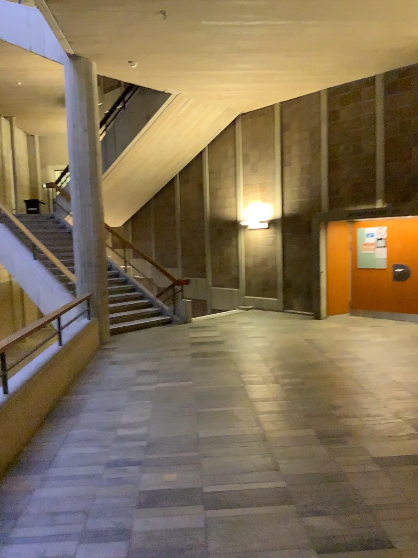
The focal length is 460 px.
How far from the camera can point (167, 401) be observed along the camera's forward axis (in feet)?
16.0

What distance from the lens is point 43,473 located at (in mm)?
3488

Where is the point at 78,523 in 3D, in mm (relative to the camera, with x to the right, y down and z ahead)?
(-812, 1564, 2889)

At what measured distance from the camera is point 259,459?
360 centimetres

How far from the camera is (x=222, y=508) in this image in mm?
2988

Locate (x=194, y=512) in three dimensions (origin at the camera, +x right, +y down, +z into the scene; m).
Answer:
(-0.09, 1.53, 2.96)

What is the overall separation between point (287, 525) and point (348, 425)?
5.08 feet

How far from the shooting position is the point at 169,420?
441 cm

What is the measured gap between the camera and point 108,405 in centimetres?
481

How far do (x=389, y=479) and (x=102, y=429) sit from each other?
246 centimetres

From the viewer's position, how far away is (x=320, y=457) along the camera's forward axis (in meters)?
3.59

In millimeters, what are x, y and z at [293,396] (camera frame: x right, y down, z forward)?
(885, 1276, 4762)

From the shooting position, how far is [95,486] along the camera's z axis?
3.29 meters

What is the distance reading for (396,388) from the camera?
4.70m
